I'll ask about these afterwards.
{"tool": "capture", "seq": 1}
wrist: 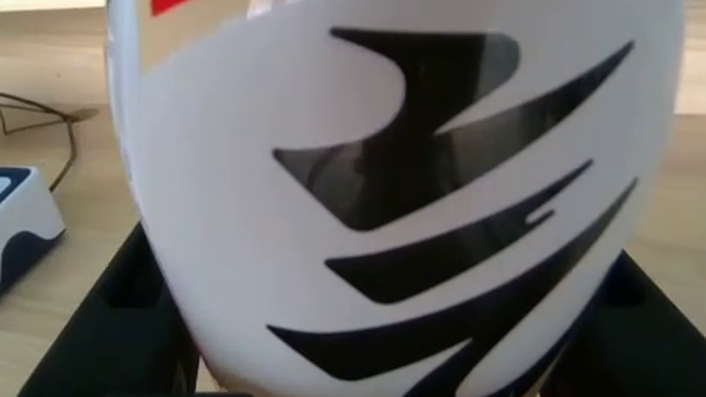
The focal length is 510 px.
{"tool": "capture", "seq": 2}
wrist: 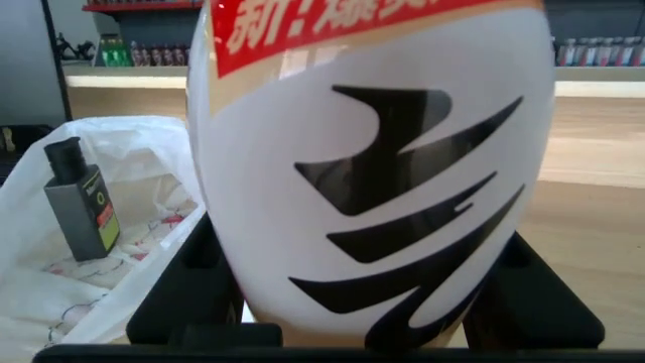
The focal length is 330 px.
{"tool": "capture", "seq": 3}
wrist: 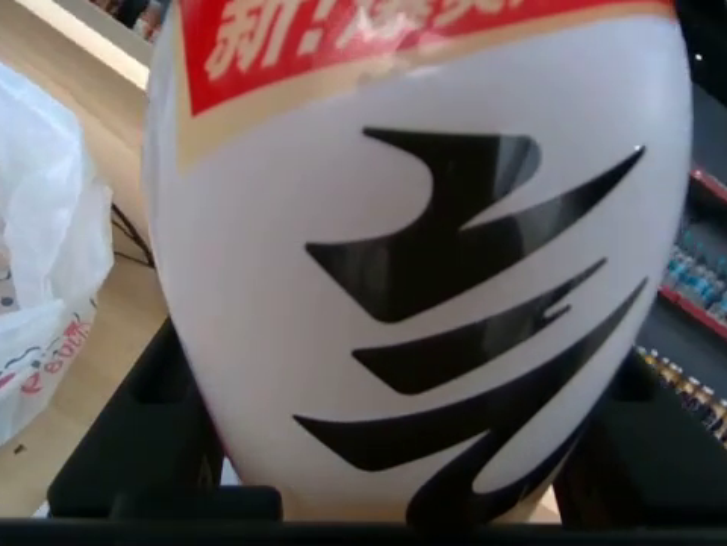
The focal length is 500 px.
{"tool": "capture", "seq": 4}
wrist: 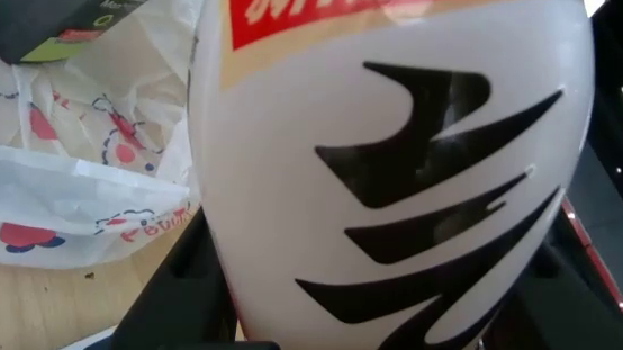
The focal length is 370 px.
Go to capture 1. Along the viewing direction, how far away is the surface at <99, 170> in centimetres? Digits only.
53.8

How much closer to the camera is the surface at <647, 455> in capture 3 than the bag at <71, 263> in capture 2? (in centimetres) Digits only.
32.2

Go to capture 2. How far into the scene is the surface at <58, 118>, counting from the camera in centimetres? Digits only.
60.1

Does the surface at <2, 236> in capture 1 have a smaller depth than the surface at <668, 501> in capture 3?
no

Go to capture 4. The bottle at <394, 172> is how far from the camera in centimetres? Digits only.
5.5

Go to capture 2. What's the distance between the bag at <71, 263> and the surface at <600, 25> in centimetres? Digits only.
224.2

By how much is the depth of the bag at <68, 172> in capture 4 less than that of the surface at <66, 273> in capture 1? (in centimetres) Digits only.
18.4

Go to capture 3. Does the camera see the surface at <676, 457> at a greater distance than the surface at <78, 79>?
no

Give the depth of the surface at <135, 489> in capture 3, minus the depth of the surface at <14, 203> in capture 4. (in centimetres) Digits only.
-12.5

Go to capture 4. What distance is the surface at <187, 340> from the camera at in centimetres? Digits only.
6.7

